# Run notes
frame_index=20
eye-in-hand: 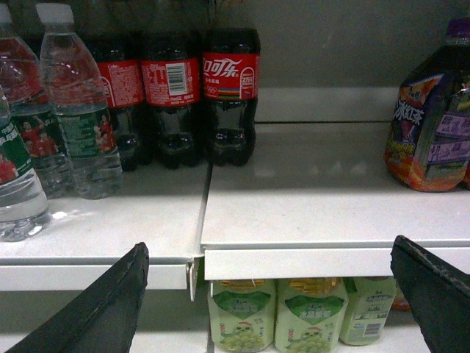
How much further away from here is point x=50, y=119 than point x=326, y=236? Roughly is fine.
The extra depth of point x=50, y=119 over point x=326, y=236 is 5 cm.

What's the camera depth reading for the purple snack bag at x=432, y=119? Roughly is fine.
The purple snack bag at x=432, y=119 is at a depth of 33 cm.

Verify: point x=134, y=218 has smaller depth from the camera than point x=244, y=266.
No.

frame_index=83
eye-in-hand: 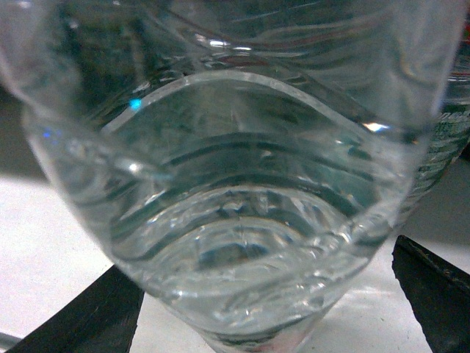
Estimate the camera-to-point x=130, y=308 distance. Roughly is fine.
Point x=130, y=308 sits 9 cm from the camera.

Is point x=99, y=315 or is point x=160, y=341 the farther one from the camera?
As for point x=99, y=315 and point x=160, y=341, the farther away is point x=160, y=341.

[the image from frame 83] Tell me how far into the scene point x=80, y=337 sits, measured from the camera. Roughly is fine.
Point x=80, y=337 is at a depth of 7 cm.

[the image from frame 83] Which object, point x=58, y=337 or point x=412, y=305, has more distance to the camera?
Out of point x=58, y=337 and point x=412, y=305, the one further from the camera is point x=412, y=305.

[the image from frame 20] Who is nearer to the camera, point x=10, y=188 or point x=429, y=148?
The nearer to the camera, of point x=10, y=188 and point x=429, y=148, is point x=10, y=188.

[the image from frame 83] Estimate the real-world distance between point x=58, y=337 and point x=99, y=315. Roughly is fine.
distance from point x=58, y=337 to point x=99, y=315 is roughly 1 cm

